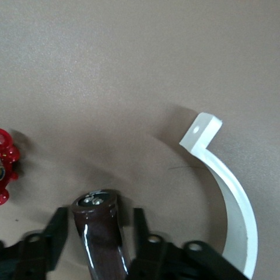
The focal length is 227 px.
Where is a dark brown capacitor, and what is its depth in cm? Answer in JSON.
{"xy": [100, 234], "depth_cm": 14.4}
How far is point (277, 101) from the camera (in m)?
0.154
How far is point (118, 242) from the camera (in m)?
0.151
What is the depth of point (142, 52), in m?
0.147
